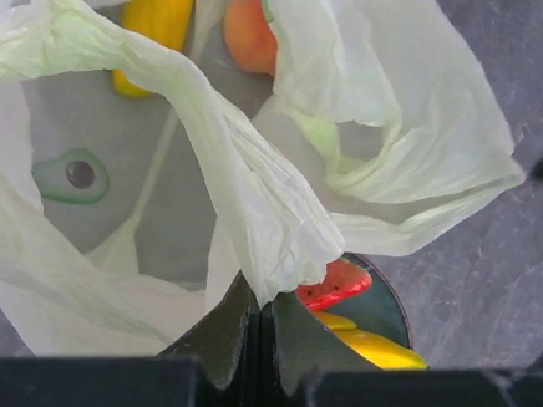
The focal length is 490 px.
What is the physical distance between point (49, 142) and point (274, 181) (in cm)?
31.9

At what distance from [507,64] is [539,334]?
0.885ft

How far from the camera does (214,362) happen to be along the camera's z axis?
0.08 meters

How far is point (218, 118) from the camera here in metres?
0.12

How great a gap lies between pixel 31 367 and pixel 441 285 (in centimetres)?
46.2

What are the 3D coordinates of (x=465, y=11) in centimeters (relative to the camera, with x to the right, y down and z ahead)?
(19.0, -18.8, 48.0)

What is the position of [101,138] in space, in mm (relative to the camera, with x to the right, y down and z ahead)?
(-138, -52, 394)

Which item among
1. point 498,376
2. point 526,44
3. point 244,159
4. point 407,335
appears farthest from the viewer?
point 526,44

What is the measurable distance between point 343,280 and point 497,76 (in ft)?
0.93

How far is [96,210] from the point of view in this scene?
15.33 inches

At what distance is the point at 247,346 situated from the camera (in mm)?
89

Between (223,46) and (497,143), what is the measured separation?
0.833 feet

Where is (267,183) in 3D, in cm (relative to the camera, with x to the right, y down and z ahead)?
(-0.1, -0.5, 12.2)

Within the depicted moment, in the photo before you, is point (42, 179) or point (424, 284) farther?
point (424, 284)

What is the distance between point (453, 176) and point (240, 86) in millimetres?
224

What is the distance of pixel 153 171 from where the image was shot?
1.318 feet

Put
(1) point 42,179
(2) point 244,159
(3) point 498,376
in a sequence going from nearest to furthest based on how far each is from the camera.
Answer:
(3) point 498,376, (2) point 244,159, (1) point 42,179

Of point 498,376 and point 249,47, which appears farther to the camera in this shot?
point 249,47

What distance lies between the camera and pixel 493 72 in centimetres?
48.2

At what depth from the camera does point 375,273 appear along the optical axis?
16.46 inches

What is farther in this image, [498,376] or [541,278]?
[541,278]

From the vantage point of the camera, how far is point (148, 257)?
1.300ft

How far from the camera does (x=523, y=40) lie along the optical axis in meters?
0.49
